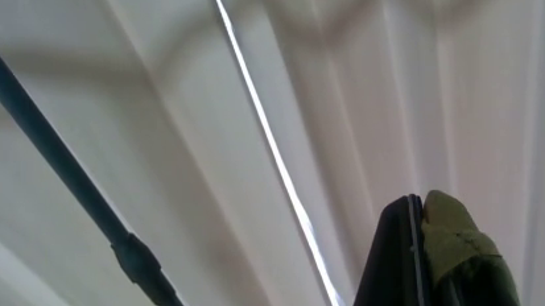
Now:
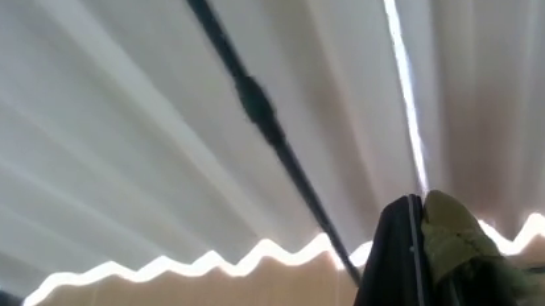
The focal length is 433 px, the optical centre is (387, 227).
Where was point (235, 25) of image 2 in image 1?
[121, 193]
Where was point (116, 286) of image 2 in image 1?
out of view
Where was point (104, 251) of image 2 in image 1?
out of view
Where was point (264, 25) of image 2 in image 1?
[154, 191]
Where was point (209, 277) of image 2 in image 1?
out of view
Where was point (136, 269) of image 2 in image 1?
out of view
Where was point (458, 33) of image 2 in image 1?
[350, 180]
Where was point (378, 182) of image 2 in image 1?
out of view
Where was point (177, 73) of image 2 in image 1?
[58, 248]
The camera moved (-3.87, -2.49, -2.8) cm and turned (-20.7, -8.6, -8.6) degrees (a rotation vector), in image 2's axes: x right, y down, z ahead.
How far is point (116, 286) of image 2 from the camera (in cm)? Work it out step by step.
Same point in image 1: out of view, so can't triangulate
Depth ≈ 144.5 cm
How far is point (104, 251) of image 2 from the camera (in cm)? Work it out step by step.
Same point in image 1: out of view, so can't triangulate
Depth ≈ 129.4 cm
